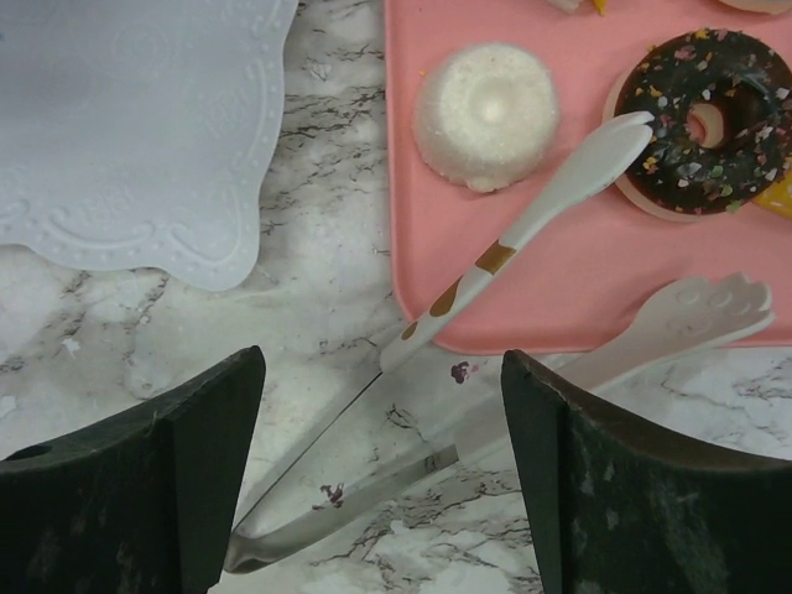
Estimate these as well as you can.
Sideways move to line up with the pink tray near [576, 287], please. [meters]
0.080 m to the right
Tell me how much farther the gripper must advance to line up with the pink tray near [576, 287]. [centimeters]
5.4 cm
